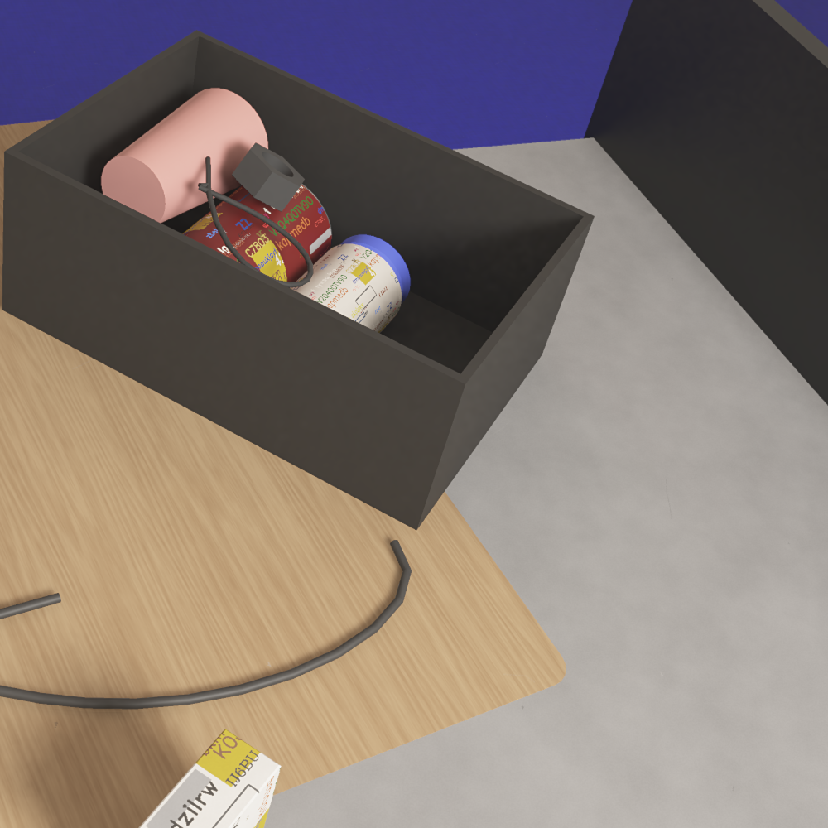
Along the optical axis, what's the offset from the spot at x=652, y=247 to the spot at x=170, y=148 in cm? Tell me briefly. Approximately -23.2 centimeters.
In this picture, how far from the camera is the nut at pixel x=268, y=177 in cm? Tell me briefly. It's roughly 83.7 centimeters from the lens.
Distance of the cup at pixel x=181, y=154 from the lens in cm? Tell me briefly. 84.1 centimeters or so.
